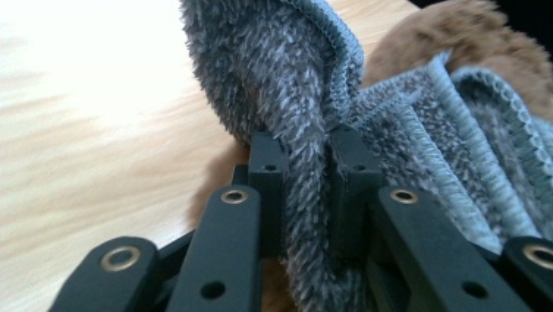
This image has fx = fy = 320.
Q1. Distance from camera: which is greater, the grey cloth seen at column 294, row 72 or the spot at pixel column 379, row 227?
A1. I'd go with the grey cloth seen at column 294, row 72.

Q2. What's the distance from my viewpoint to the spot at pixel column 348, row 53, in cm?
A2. The camera is 11.7 cm from the spot at pixel column 348, row 53.

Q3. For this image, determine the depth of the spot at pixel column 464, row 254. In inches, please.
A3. Roughly 2.3 in.

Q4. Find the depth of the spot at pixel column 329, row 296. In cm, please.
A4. Roughly 8.9 cm from the viewpoint.

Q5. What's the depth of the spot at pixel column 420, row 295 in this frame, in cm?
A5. Roughly 5.5 cm from the viewpoint.

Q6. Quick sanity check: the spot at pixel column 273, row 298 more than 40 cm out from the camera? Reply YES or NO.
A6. NO

